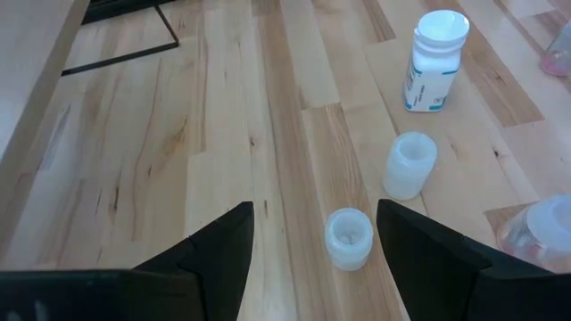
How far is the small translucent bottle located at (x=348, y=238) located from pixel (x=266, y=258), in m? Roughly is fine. roughly 0.09m
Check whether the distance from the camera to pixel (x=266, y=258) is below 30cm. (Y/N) Y
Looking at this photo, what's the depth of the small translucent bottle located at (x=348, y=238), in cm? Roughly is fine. roughly 19cm
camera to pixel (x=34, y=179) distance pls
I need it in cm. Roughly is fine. roughly 34cm
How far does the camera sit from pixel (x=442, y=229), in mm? roughly 79mm
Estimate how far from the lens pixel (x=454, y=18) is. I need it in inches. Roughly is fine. roughly 9in
